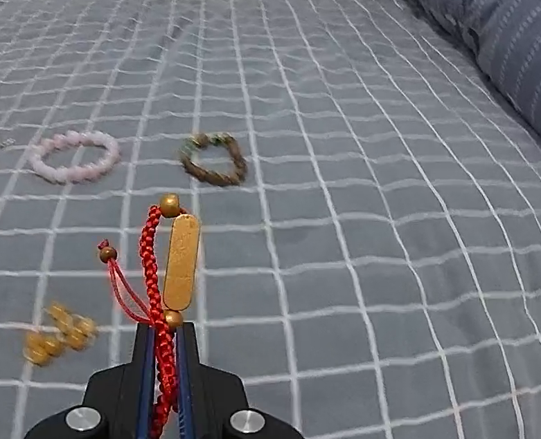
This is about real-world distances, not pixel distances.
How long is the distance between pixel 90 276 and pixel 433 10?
2.472 ft

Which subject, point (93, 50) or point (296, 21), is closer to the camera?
point (93, 50)

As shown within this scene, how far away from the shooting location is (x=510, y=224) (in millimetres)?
321

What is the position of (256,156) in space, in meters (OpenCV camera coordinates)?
(-0.011, -0.052, 0.351)

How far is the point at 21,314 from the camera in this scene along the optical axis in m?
0.22

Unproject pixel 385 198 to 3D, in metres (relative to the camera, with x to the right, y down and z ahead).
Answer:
(0.092, -0.017, 0.332)

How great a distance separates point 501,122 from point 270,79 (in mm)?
292

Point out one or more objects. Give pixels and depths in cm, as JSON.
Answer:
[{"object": "gold bar", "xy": [181, 266], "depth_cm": 12.2}]

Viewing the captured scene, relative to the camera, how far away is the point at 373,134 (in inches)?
15.74

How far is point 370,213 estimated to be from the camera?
0.32m

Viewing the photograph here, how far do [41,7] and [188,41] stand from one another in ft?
1.12

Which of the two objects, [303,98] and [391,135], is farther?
[303,98]

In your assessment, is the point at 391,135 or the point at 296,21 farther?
the point at 296,21

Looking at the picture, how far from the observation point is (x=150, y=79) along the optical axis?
0.44 meters

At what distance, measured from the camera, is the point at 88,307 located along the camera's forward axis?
231 mm

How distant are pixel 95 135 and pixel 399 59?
44.1cm

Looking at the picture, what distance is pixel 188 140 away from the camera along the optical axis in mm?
356

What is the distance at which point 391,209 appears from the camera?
0.32m
